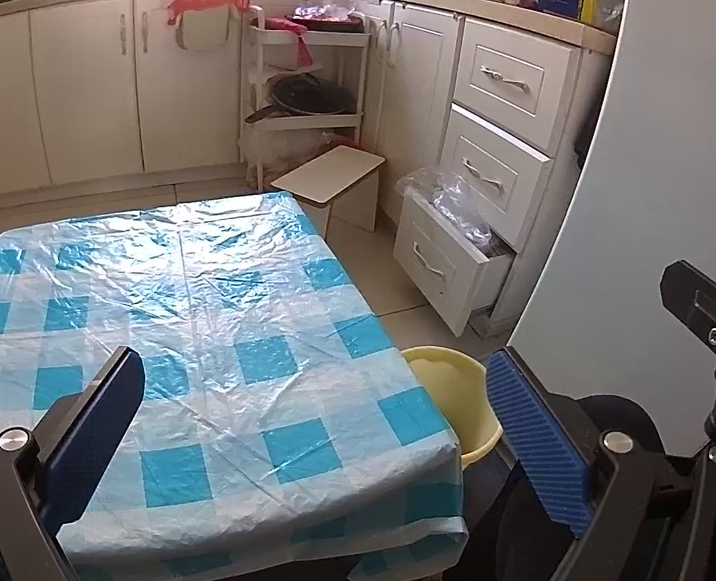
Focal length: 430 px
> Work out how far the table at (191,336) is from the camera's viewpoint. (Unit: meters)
0.435m
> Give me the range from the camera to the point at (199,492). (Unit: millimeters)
304mm
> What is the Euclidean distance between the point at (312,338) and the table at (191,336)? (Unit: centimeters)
13.1cm
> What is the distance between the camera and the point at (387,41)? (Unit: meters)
1.115m
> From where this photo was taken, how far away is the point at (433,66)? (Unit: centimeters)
96.6cm
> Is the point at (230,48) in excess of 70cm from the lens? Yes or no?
yes
